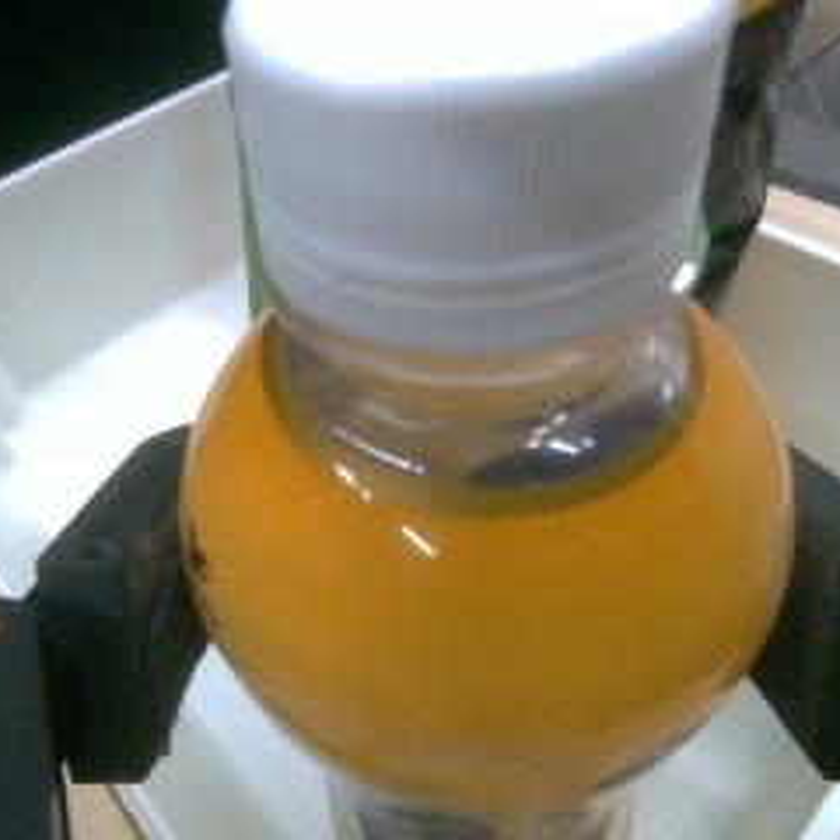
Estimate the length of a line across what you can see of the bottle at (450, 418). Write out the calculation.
Actual size ≈ 5.6 cm
Edges: (197, 418), (771, 418)
Size in the image = 771 − 197 = 574 px
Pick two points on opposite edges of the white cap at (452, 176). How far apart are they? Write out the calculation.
Actual size ≈ 3.3 cm
Edges: (246, 176), (701, 176)
Size in the image = 701 − 246 = 455 px
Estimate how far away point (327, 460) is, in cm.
6.5
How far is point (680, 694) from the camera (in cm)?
6.6
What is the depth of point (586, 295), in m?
0.055
